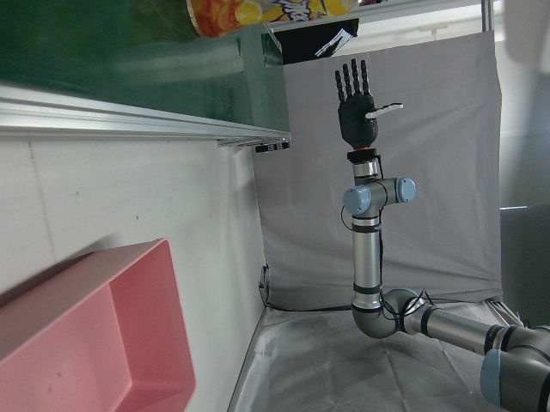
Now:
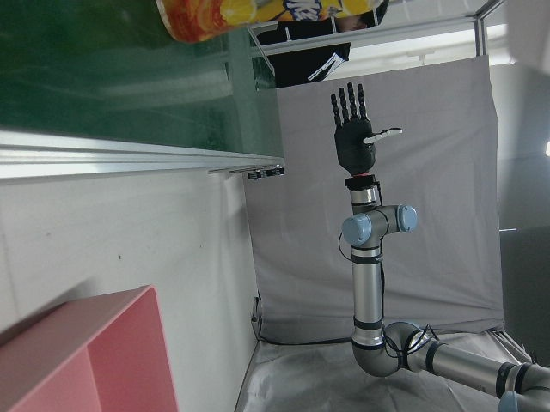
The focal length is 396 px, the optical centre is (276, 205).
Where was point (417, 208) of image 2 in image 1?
[417, 180]
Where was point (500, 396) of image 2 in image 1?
[486, 353]
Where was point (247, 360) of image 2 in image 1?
[254, 323]
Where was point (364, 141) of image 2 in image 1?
[366, 116]
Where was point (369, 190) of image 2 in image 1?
[370, 164]
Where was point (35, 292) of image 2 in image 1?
[68, 241]
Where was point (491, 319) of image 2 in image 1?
[490, 290]
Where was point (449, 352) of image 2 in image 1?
[444, 316]
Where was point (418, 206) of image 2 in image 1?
[418, 179]
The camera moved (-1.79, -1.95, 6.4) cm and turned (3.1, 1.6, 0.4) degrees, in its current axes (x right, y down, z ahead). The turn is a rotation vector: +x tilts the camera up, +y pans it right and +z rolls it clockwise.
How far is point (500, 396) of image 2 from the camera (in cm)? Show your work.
In image 1: (486, 353)
Lens distortion: small
Corrected for the turn = (486, 353) rotated by (-3.1, -1.6, -0.4) degrees = (478, 374)
Disparity in x = 478 - 500 = -22 px
Pixels from centre = 478 - 276 = 202 px
Depth = (focal length * move right - pixels from centre * move ahead) / disparity = (396 * (-1.79) - 202 * 6.4) / (-22) = (-708.84 - 1292.8) / (-22) = -2001.64 / (-22) = 91.0 cm
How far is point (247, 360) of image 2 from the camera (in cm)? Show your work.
In image 1: (254, 323)
Lens distortion: small
Corrected for the turn = (254, 323) rotated by (-3.1, -1.6, -0.4) degrees = (243, 347)
Disparity in y = 347 - 360 = -13 px
Pixels from centre = 347 - 205 = 142 px
Depth = (focal length * move down - pixels from centre * move ahead) / disparity = (396 * (-1.95) - 142 * 6.4) / (-13) = (-772.2 - 908.8) / (-13) = -1681 / (-13) = 129.3 cm
